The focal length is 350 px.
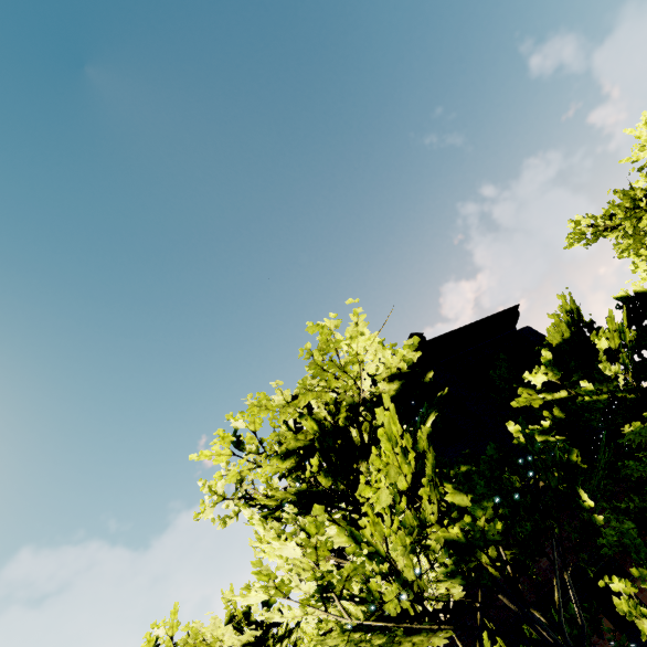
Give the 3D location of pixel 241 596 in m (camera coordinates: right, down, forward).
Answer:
(-0.87, 2.92, 3.74)

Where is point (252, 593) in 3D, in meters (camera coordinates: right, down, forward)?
(-0.75, 2.87, 3.73)

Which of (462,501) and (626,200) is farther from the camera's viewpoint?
(626,200)

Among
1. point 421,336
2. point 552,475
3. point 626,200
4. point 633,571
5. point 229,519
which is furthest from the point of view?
point 626,200

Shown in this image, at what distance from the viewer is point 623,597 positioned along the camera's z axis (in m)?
4.54

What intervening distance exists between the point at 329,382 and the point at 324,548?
2.05 meters

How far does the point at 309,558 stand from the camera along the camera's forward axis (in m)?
3.92

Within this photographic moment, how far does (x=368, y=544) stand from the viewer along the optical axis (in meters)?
4.24

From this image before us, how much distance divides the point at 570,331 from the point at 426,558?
21.0 ft

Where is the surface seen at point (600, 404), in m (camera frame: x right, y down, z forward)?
(5.77, 1.72, 7.26)

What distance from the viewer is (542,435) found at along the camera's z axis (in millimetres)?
6364

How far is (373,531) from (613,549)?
19.2ft

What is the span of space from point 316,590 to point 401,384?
109 inches

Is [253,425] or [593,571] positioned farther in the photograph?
[593,571]

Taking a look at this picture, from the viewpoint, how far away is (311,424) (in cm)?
509

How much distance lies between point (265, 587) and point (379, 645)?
166 cm

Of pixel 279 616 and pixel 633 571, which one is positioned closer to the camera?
pixel 279 616

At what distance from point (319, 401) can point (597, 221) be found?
2020cm

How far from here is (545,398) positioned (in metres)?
7.77

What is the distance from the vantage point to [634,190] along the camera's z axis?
54.7 ft

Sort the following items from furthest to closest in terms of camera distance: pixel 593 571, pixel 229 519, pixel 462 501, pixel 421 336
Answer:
pixel 421 336 → pixel 593 571 → pixel 229 519 → pixel 462 501

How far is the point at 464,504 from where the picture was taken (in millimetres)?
3969

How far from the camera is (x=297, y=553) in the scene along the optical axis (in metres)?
3.92
